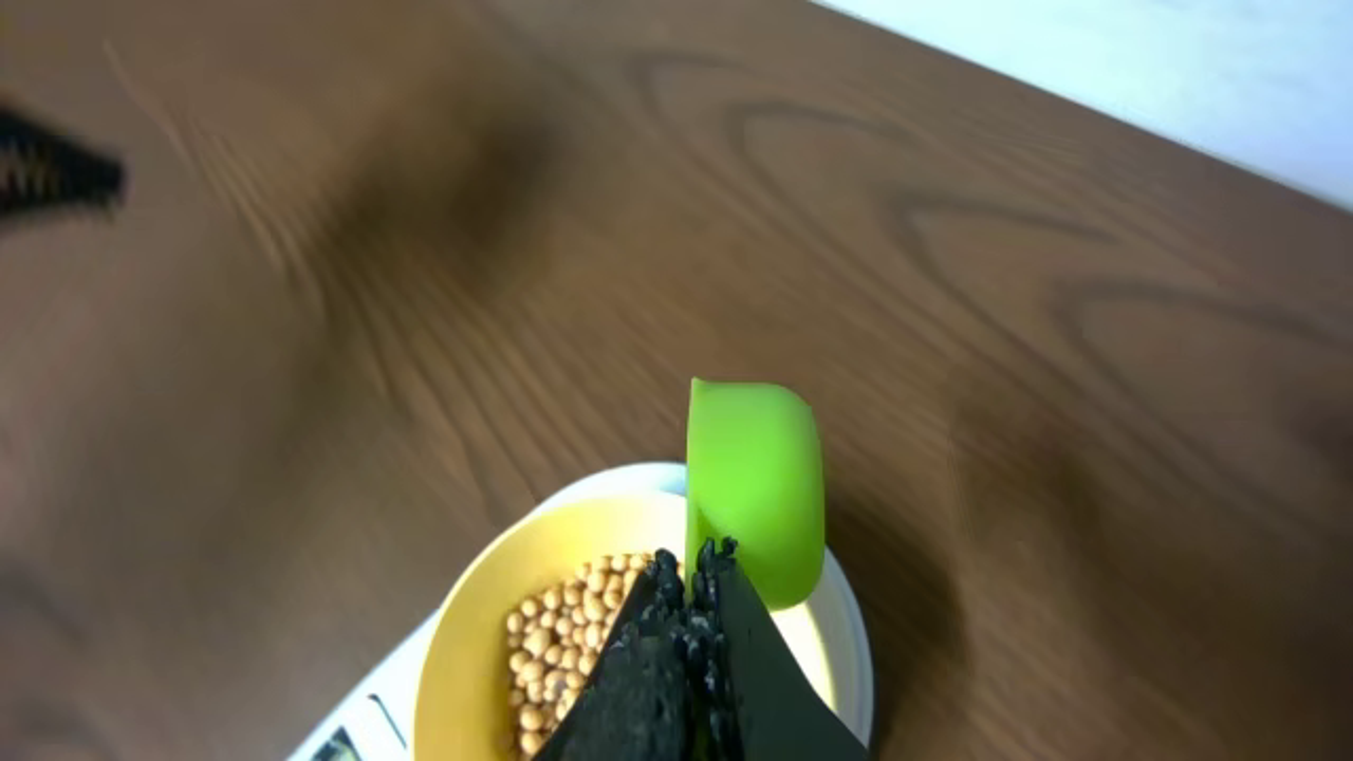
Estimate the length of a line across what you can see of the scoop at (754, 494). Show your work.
True size ≈ 2.4 cm
Edges: (688, 493), (824, 496)
Size in the image = sqrt((824 - 688)^2 + (496 - 493)^2) = 136 px
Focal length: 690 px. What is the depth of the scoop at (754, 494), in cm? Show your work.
Distance = focal length * true size / size in the image = 690 * 2.4 / 136 = 12.2 cm
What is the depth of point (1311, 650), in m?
0.224
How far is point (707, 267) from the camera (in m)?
0.351
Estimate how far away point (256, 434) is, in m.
0.367
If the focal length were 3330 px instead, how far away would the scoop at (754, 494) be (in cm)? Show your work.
Distance = focal length * true size / size in the image = 3330 * 2.4 / 136 = 58.8 cm
